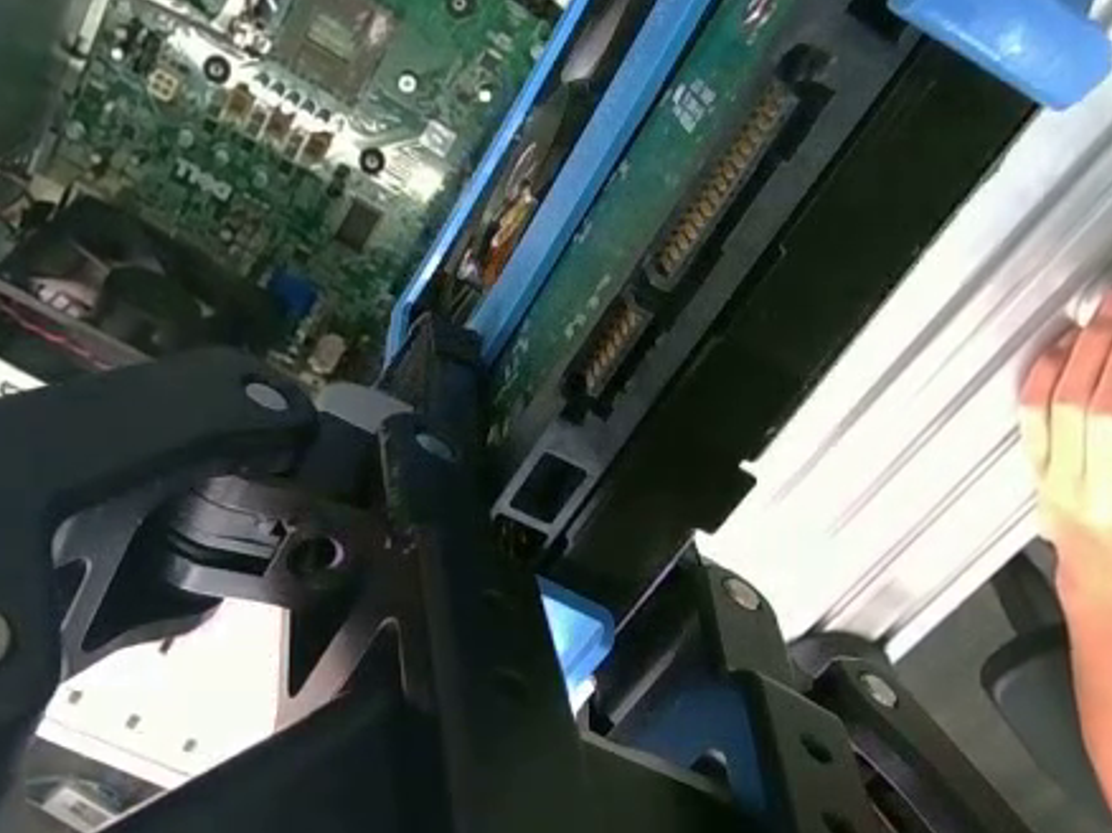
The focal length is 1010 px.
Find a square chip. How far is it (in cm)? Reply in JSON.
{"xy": [333, 36], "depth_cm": 41.3}
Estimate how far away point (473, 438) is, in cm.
12.9
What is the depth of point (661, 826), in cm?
8.3
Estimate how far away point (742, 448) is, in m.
0.12
